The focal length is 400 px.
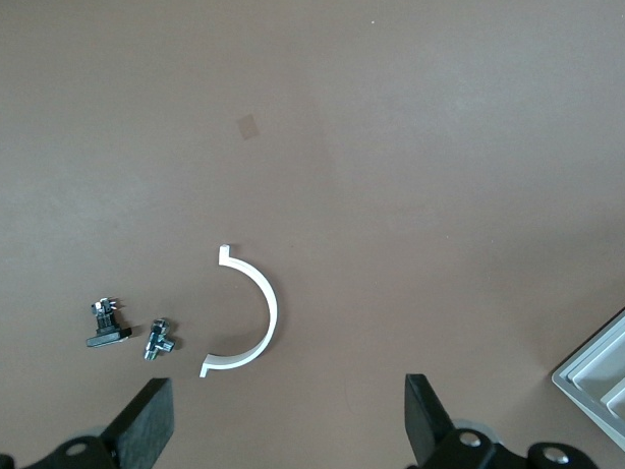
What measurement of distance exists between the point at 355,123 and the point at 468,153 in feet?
0.520

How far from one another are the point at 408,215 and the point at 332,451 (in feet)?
1.229

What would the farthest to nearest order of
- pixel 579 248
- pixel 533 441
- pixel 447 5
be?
pixel 533 441 > pixel 579 248 > pixel 447 5

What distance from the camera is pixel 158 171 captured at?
21.71 inches

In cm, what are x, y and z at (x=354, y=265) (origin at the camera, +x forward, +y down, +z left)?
(55.8, 4.3, -6.0)

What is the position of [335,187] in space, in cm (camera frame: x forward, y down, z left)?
(54.5, -6.4, -3.2)

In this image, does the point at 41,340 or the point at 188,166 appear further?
the point at 41,340

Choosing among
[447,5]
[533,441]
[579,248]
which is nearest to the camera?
[447,5]

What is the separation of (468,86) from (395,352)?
1.253 feet

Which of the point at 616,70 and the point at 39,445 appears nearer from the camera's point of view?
the point at 616,70

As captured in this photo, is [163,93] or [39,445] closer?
[163,93]

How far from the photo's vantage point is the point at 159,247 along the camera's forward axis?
565 mm

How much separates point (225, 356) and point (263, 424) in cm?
12.1

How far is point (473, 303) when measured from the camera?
1.832ft

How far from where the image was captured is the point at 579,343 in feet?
1.839

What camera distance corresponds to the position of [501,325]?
561 millimetres

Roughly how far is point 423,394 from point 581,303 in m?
0.549

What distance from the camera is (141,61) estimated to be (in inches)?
20.99

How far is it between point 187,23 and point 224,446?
0.612 meters

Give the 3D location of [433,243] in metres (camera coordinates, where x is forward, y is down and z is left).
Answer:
(0.550, 0.013, -0.169)

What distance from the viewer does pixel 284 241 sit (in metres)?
0.557

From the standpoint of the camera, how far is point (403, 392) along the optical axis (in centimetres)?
57.9

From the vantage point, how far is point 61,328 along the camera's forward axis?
586 millimetres
